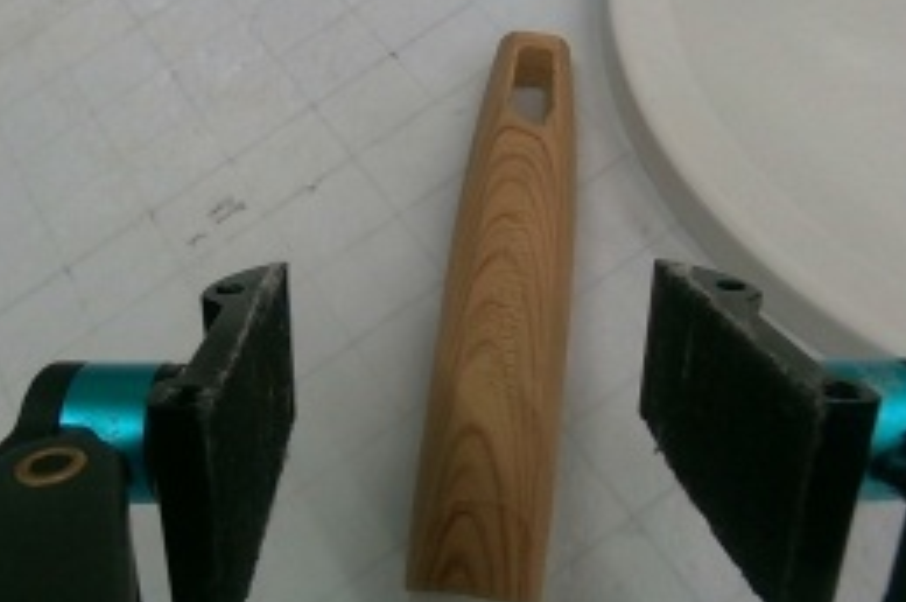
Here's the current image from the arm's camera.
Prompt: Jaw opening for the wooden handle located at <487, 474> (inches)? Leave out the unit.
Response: 0.8

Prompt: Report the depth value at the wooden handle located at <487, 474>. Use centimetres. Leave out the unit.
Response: 11.8

